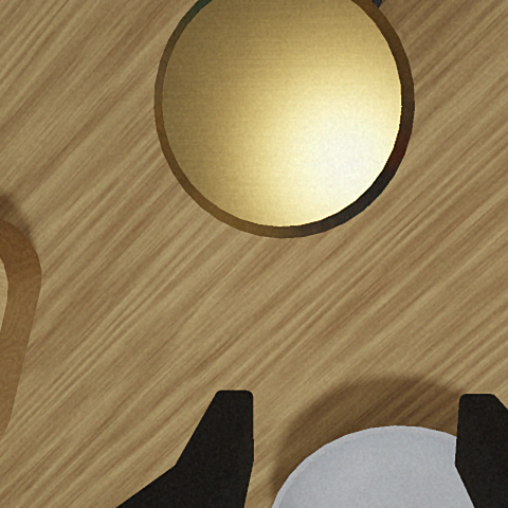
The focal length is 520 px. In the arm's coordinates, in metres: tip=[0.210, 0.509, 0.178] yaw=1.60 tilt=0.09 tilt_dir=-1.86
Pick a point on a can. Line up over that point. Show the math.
Can: at (284, 111)
Spot straight below the gripper: (356, 289)
Offset right in the image ≈ -0.021 m
Offset up in the image ≈ 0.075 m
Image right, in the arm's axes = (cos(yaw), sin(yaw)) = (cos(1.60), sin(1.60)) = (-0.029, 1.000)
Image up, in the arm's axes = (-sin(yaw), cos(yaw)) = (-1.000, -0.029)
Move = offset right · image right + offset up · image up = -0.021 · (-0.029, 1.000) + 0.075 · (-1.000, -0.029) = (-0.074, -0.023) m
New position = tip + move = (0.210, 0.509) + (-0.074, -0.023) = (0.136, 0.486) m
Length of the move = √((-0.074)² + (-0.023)²) = 0.077 m
Lined up before the move (within 0.02 m)? 0.077 ≥ 0.02, so no
